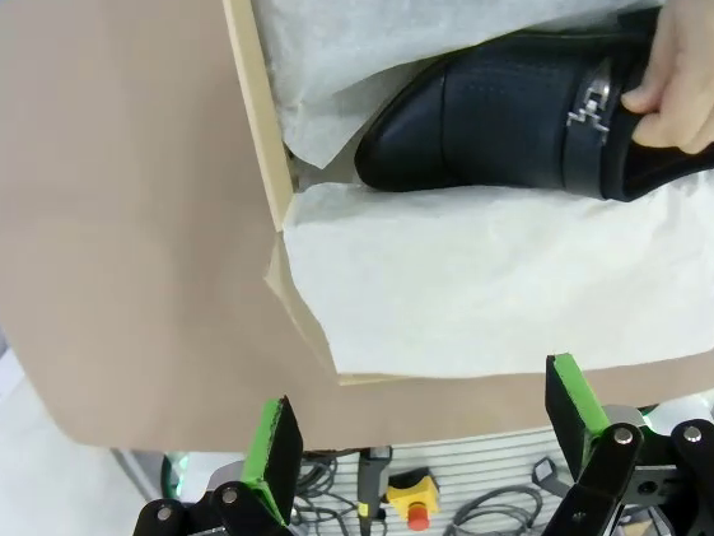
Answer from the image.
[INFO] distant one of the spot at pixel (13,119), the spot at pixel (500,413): the spot at pixel (500,413)
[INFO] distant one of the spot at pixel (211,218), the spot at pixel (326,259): the spot at pixel (211,218)
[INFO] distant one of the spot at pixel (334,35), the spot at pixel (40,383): the spot at pixel (40,383)
